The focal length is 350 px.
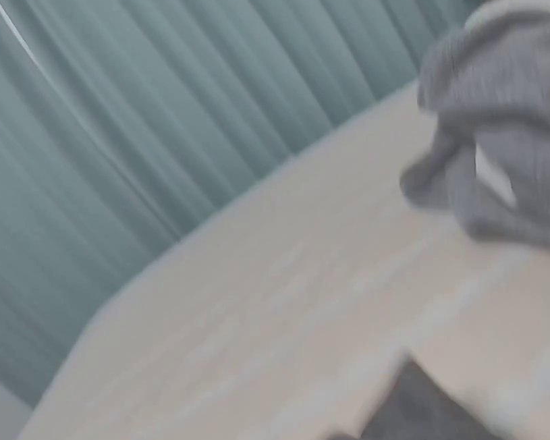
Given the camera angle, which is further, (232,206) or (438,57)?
(232,206)

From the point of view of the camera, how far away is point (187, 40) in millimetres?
1292

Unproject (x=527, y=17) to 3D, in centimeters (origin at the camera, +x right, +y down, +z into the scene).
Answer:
(19.2, -17.8, 22.5)

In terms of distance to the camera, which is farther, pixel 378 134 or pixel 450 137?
pixel 378 134

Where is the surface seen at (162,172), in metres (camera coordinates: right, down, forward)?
(-0.458, -0.200, 1.455)

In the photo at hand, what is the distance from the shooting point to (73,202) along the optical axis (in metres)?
1.49

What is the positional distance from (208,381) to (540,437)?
0.27 metres

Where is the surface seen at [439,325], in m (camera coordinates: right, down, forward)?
(0.092, 0.058, 0.175)

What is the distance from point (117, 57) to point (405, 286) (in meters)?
1.46

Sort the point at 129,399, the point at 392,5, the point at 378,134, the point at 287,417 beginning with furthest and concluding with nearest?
the point at 392,5 → the point at 378,134 → the point at 129,399 → the point at 287,417

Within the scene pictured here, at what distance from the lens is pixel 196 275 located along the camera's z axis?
0.63 meters

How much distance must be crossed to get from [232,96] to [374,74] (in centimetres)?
54.8

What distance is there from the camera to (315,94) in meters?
1.35

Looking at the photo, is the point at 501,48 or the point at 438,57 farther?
the point at 438,57

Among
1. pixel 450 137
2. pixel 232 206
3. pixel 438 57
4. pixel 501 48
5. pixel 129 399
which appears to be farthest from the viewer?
pixel 232 206

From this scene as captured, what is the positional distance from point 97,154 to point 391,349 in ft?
5.00

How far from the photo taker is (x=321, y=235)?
1.312 ft

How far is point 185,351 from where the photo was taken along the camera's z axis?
384 millimetres

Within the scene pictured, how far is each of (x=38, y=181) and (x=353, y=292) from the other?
165.0 cm

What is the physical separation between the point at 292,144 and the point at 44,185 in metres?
1.09

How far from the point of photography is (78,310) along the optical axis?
65.47 inches

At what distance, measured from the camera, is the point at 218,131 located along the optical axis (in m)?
1.40

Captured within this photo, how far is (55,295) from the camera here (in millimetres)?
1637
